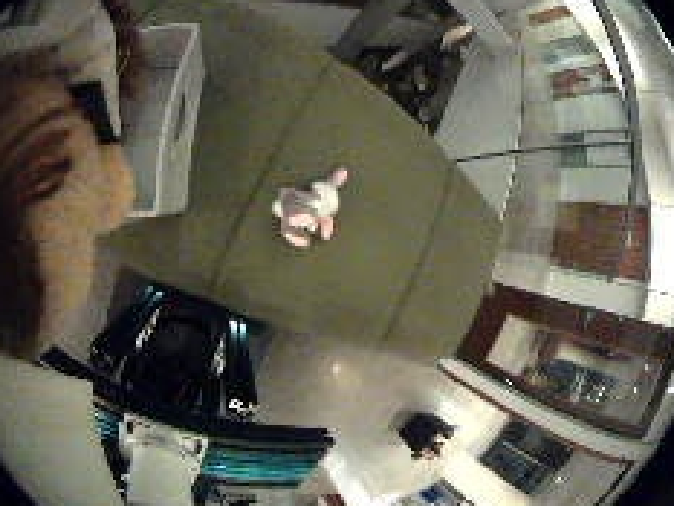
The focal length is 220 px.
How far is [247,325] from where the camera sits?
62.7cm

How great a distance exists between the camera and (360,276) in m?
0.629

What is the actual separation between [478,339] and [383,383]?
956 millimetres

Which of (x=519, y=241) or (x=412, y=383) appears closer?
(x=412, y=383)

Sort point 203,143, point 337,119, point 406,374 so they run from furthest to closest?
point 406,374 > point 337,119 > point 203,143

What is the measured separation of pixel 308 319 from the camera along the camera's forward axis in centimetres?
58.4

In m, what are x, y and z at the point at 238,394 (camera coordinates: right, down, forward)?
(-0.172, 0.261, 0.328)

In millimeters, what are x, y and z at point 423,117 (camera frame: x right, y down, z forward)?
(1899, -2833, 3901)

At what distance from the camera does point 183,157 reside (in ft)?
1.109

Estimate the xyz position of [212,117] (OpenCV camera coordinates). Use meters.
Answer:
(-0.283, -0.309, 0.388)

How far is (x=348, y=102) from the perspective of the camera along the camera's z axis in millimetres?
528

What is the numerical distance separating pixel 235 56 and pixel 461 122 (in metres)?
3.957

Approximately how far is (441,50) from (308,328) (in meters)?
6.539

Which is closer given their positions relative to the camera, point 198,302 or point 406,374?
point 198,302

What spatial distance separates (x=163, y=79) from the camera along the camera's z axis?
297 mm

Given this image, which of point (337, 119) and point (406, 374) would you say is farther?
point (406, 374)

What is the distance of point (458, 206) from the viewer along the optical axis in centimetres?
78.8

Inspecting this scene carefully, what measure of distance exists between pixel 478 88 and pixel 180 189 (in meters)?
4.857

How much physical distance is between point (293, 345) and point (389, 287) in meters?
0.674

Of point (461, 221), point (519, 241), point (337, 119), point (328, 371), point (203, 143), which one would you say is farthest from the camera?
point (519, 241)

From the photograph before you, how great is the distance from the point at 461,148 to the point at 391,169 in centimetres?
310.7

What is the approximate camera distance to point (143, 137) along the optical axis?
31.5cm

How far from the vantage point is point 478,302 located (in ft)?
3.209
